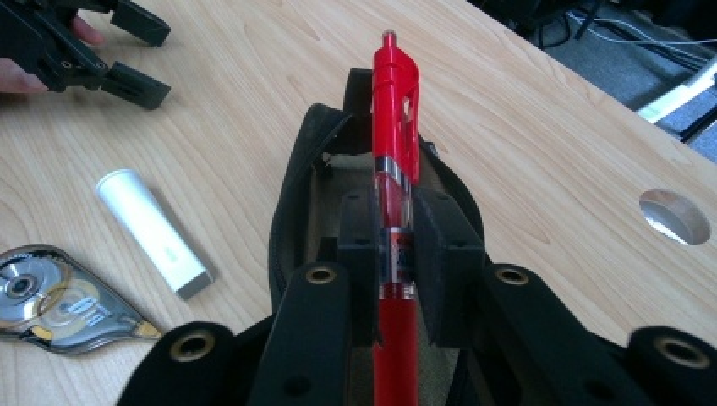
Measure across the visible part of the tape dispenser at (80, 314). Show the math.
Actual size: about 4.7 cm
Edges: (80, 264), (80, 354)
Apparent size = 354 - 264 = 90 px
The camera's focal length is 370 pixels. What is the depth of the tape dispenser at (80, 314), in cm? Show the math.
Distance = focal length * actual size / apparent size = 370 * 4.7 / 90 = 19.3 cm
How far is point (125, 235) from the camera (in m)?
0.225
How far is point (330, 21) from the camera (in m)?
0.379
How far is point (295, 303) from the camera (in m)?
0.065
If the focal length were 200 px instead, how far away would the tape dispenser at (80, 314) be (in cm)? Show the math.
Distance = focal length * actual size / apparent size = 200 * 4.7 / 90 = 10.4 cm
